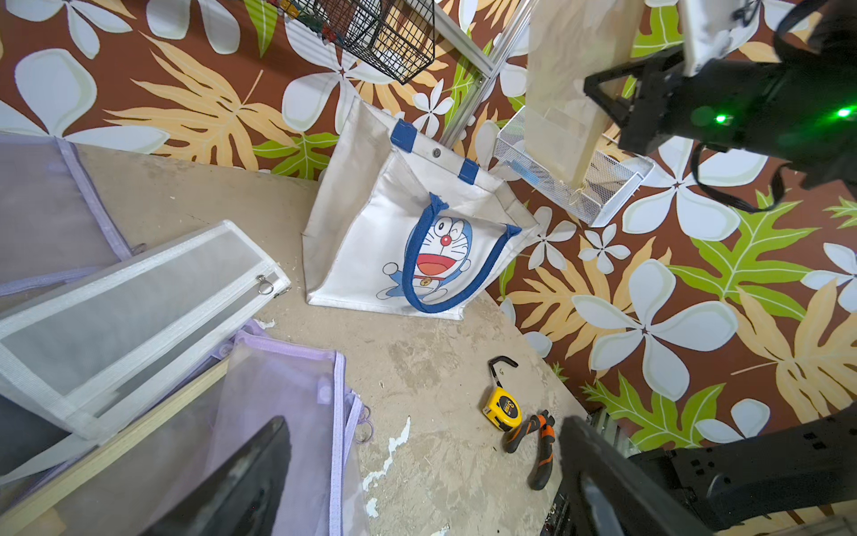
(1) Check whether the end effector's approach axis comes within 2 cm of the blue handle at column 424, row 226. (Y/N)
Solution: N
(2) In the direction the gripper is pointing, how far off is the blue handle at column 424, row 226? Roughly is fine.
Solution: About 0.28 m.
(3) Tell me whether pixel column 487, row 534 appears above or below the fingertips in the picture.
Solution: Below.
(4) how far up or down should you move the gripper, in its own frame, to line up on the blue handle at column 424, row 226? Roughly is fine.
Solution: Down: 0.04 m.
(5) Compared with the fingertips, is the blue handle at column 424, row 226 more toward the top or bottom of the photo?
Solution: Top.
